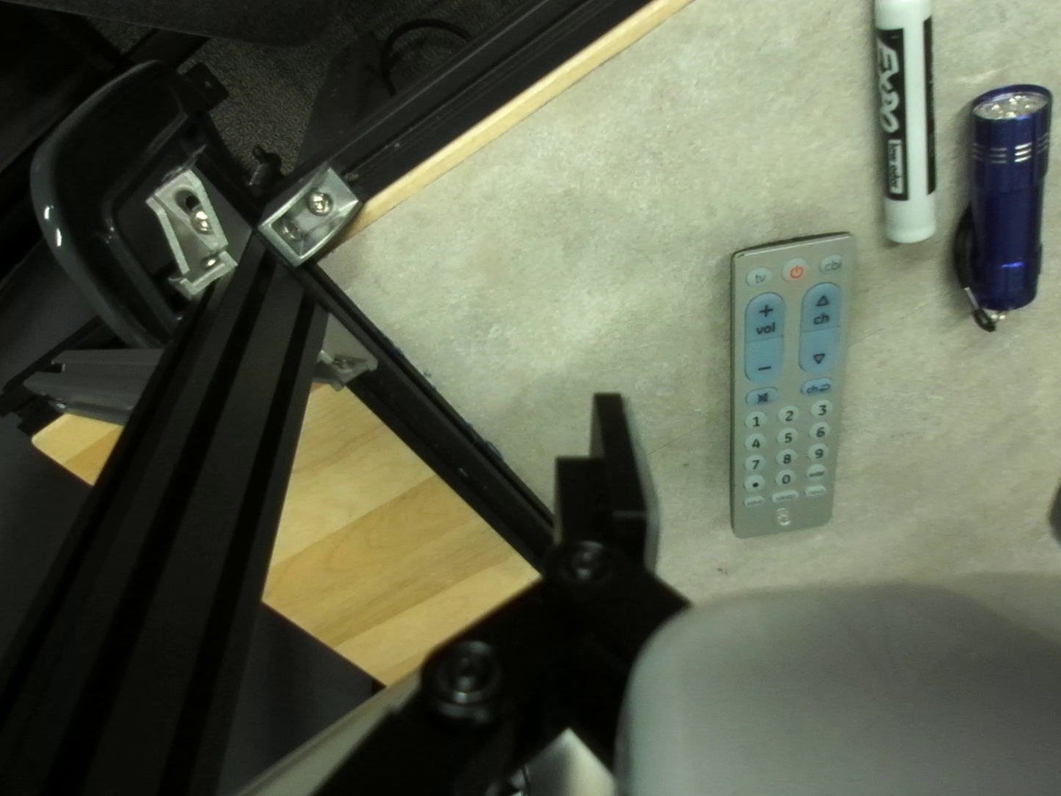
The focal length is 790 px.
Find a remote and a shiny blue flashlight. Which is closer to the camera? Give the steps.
Remote: at (788, 385), depth ~ 33.5 cm
Shiny blue flashlight: at (1009, 206), depth ~ 29.6 cm
Compare the depths: 29.6 < 33.5
Closer to the camera: shiny blue flashlight
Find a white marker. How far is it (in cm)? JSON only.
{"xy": [908, 132], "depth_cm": 27.9}
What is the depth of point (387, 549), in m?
0.406
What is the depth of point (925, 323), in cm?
35.3
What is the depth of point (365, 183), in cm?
29.2
